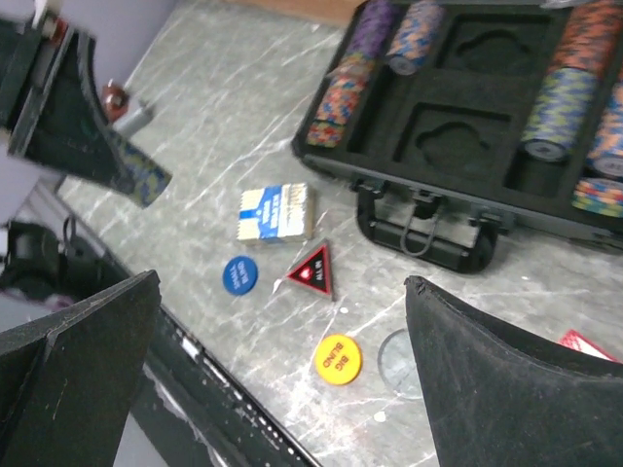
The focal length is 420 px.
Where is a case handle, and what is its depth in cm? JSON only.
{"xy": [425, 247], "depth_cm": 39.5}
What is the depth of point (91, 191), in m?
0.717
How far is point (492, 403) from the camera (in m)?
0.083
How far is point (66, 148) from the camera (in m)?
0.305
